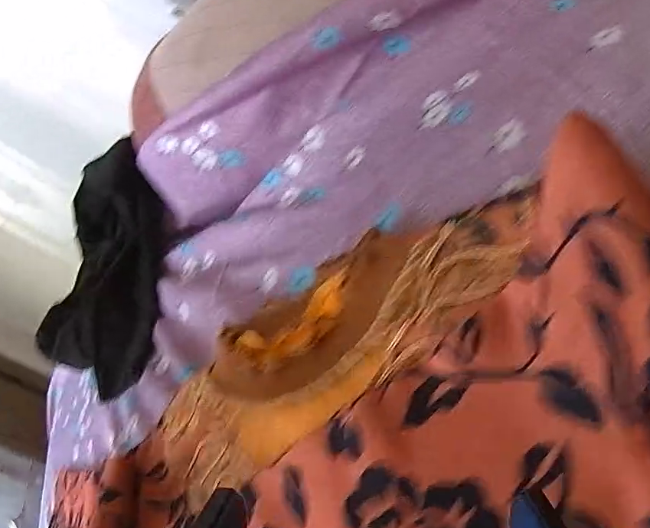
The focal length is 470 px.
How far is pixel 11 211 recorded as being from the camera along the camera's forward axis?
4.446ft

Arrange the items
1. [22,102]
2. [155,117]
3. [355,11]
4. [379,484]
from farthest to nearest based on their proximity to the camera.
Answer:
[22,102]
[155,117]
[355,11]
[379,484]

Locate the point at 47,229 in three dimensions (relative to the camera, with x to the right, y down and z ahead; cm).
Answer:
(-95.0, -16.4, 142.7)

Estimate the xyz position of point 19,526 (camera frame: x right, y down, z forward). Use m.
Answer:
(-0.768, 0.569, 0.833)

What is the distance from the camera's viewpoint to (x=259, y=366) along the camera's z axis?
0.926ft

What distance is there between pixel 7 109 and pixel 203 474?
1.70 meters

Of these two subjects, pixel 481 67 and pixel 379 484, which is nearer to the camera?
pixel 379 484

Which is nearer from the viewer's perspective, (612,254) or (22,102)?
(612,254)

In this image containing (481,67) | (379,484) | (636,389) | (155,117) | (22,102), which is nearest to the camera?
(636,389)

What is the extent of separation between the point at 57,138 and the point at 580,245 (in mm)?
1785

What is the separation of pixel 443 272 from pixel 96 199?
591 millimetres

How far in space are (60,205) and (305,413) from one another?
64.10 inches

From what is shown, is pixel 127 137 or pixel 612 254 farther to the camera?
pixel 127 137

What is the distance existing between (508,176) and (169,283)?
386 mm

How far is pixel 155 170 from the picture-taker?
54.9 centimetres

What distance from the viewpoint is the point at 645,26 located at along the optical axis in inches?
8.54

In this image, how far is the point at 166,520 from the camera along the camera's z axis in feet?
0.95

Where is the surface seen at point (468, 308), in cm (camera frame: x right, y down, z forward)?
(6.1, 1.8, 19.4)

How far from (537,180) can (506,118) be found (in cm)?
6.5

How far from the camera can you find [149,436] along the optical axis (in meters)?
0.35

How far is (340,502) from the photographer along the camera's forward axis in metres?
0.18

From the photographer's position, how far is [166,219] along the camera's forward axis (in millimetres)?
571

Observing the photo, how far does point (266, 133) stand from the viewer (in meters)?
0.48
